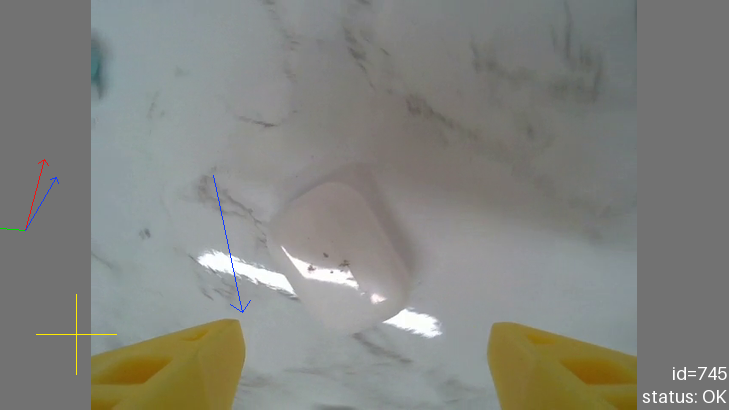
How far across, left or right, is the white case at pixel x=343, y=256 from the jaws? That's 0.009 metres left.
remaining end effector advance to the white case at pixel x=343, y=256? 0.041 metres more.
